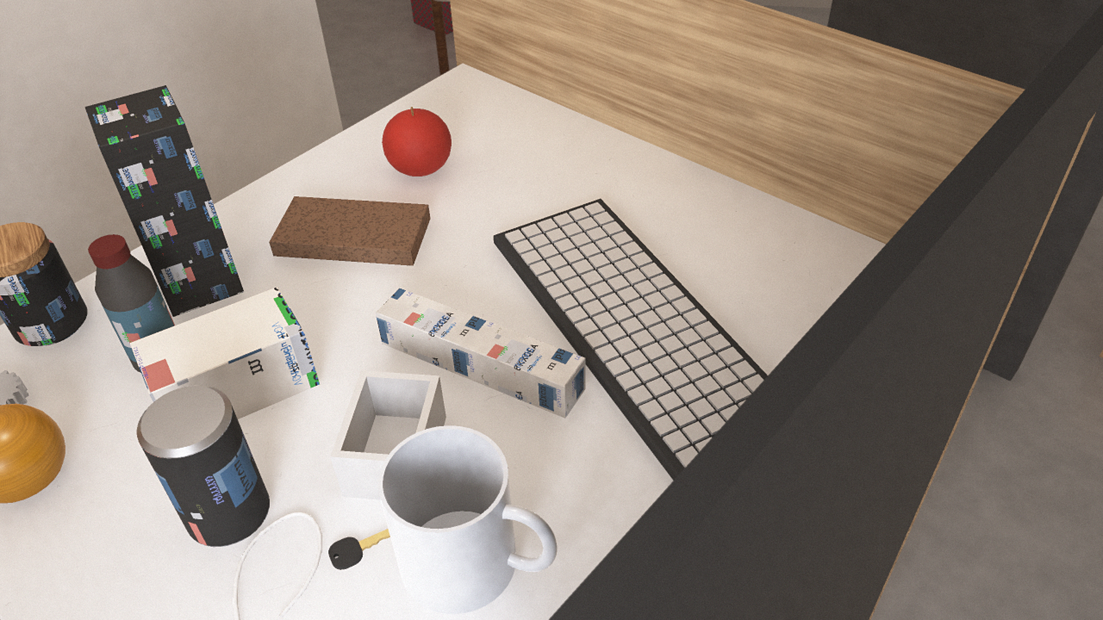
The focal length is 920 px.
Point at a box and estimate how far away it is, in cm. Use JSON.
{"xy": [351, 231], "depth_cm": 96.1}
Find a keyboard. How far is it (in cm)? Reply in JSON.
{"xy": [634, 328], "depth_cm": 85.3}
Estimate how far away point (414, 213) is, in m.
0.981
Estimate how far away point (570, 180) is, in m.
1.051
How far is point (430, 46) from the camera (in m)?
3.131
